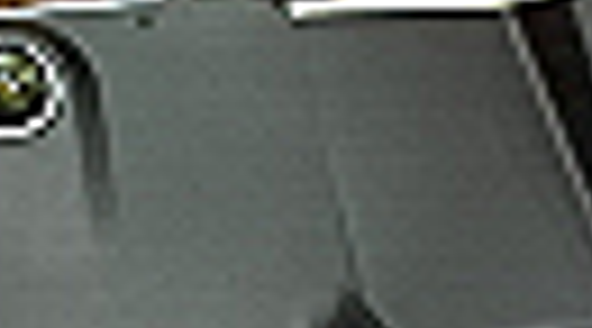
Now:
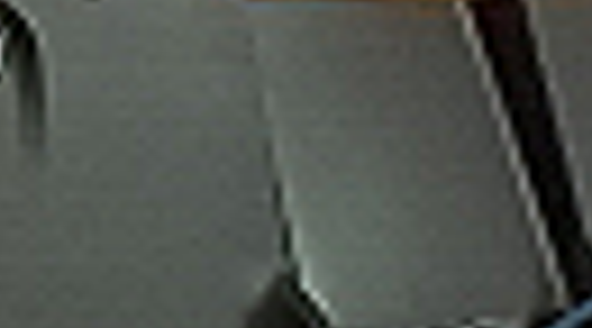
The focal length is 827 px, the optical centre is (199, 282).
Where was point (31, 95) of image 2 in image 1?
[94, 128]
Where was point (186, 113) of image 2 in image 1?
[245, 139]
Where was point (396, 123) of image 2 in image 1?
[450, 136]
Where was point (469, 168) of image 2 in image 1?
[525, 179]
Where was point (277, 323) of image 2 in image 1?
out of view
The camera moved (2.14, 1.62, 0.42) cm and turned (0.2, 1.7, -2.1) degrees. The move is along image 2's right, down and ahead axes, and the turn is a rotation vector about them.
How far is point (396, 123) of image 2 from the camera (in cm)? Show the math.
Same point in image 1: (450, 136)
Lens distortion: small
Corrected for the turn = (450, 136) rotated by (-0.2, -1.7, 2.1) degrees = (428, 149)
Shift in x = 428 - 396 = 32 px
Pixels from centre = 428 - 199 = 229 px
Depth = (focal length * move right - pixels from centre * move ahead) / shift = (827 * 2.14 - 229 * 0.42) / 32 = (1769.78 - 96.18) / 32 = 1673.6 / 32 = 52.3 cm
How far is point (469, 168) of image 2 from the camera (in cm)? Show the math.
Same point in image 1: (525, 179)
Lens distortion: small
Corrected for the turn = (525, 179) rotated by (-0.2, -1.7, 2.1) degrees = (500, 194)
Shift in x = 500 - 469 = 31 px
Pixels from centre = 500 - 199 = 301 px
Depth = (focal length * move right - pixels from centre * move ahead) / shift = (827 * 2.14 - 301 * 0.42) / 31 = (1769.78 - 126.42) / 31 = 1643.36 / 31 = 53.0 cm
